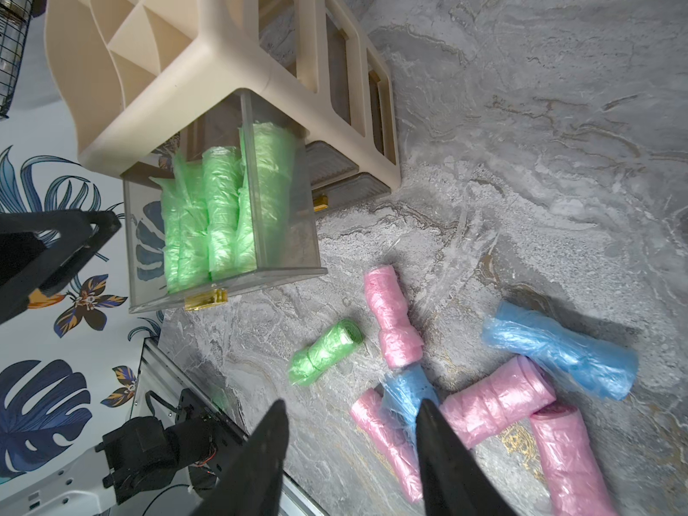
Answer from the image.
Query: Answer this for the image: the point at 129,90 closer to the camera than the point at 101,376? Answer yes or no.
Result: Yes.
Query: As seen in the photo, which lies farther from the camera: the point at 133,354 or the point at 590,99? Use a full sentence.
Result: Between the point at 590,99 and the point at 133,354, the one that lies farther from the camera is the point at 133,354.
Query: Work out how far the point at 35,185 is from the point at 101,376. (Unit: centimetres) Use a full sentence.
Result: In the real scene, the point at 35,185 and the point at 101,376 are separated by 37.6 centimetres, point to point.
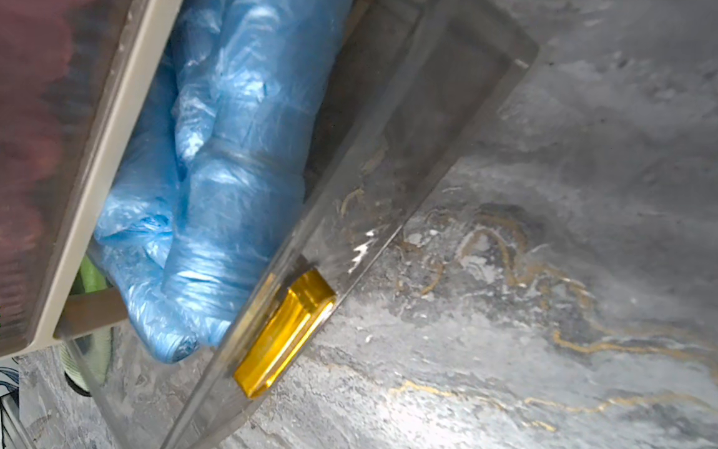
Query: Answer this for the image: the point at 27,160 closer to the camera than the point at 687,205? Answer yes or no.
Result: Yes.
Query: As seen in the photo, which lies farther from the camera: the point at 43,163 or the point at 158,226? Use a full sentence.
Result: Between the point at 158,226 and the point at 43,163, the one that lies farther from the camera is the point at 158,226.
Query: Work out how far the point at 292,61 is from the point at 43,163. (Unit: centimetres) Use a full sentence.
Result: In the real scene, the point at 292,61 and the point at 43,163 are separated by 7.9 centimetres, point to point.
